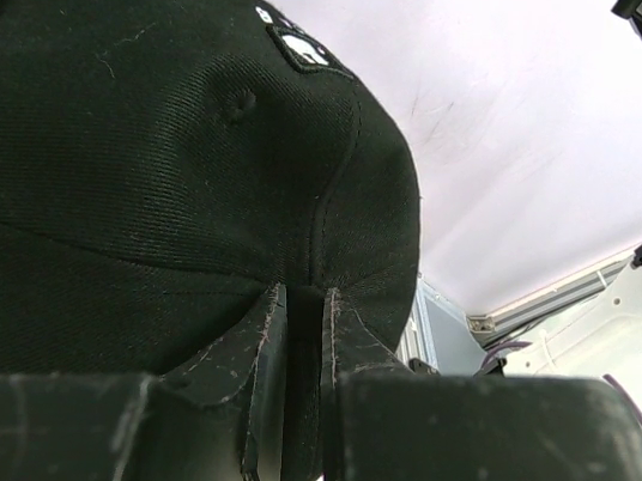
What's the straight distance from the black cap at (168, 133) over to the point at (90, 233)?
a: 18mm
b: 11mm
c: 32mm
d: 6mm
c
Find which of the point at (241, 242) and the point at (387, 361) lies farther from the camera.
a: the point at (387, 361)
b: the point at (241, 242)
b
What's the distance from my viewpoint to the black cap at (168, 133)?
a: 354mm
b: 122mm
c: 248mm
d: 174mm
b
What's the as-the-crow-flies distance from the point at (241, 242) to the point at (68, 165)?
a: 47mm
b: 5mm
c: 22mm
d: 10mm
a
